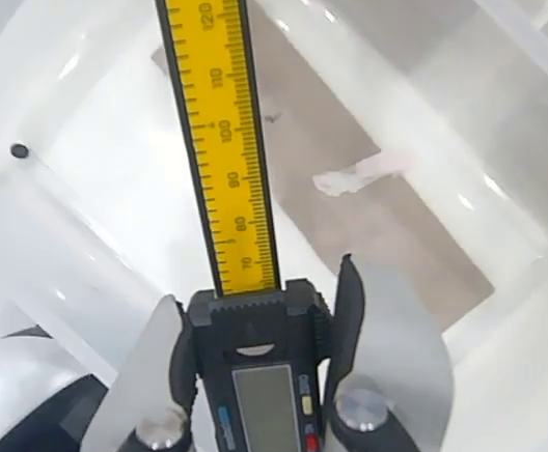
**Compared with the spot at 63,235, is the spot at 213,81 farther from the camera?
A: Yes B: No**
B

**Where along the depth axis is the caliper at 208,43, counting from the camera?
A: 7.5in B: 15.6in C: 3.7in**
C

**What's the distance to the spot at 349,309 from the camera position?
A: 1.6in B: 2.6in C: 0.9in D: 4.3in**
D

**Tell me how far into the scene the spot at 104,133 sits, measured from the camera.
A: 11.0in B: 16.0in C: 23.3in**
A

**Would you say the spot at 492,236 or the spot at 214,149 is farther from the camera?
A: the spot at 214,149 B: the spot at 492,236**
B

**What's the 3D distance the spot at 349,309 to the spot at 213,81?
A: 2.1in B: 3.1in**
A

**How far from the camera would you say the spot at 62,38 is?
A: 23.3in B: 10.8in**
B

